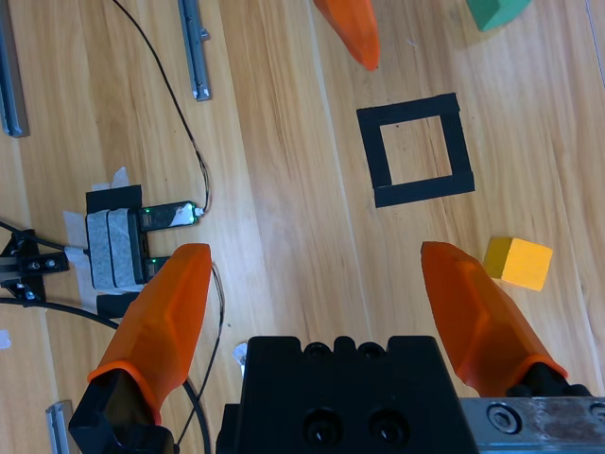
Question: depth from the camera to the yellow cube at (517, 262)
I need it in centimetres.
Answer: 33.1 centimetres

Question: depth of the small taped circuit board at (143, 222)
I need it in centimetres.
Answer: 36.0 centimetres

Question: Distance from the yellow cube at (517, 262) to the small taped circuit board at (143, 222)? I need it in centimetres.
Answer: 35.2 centimetres

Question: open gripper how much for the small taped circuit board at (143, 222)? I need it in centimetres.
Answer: 2.3 centimetres

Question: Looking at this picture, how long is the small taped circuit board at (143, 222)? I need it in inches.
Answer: 2.5 inches

